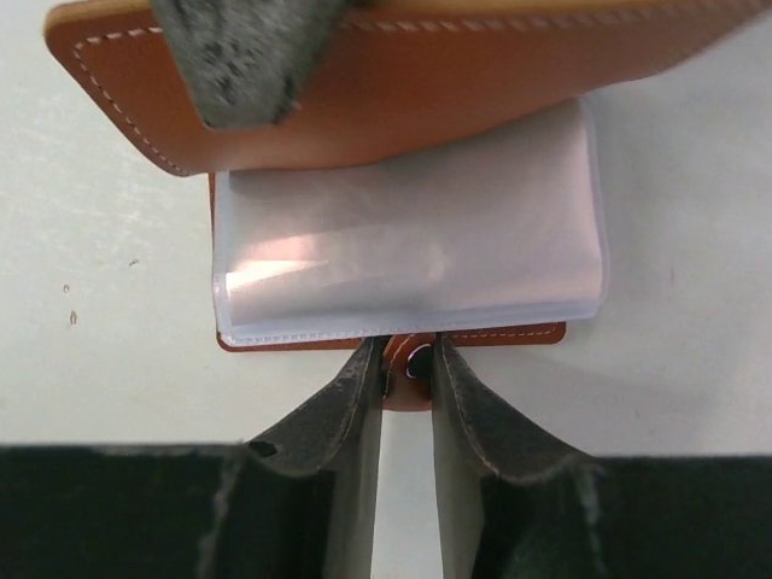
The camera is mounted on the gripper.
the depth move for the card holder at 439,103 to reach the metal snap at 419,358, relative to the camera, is farther
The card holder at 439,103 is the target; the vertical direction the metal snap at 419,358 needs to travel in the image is up.
